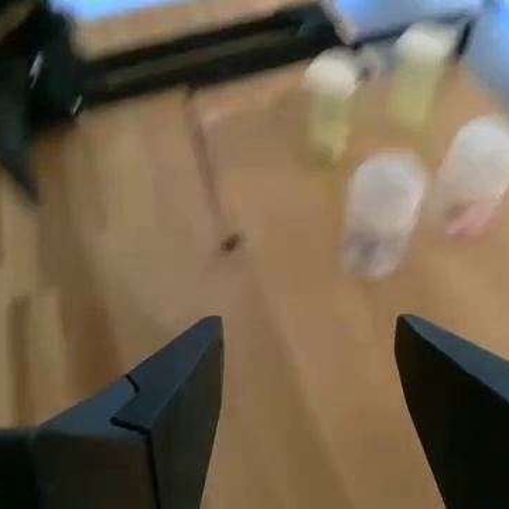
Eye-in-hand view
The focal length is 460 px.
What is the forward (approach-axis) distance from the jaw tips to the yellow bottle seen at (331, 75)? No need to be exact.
162 mm
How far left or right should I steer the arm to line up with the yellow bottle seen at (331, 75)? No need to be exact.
right by 19 mm
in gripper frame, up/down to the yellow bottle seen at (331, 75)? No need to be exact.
up by 60 mm
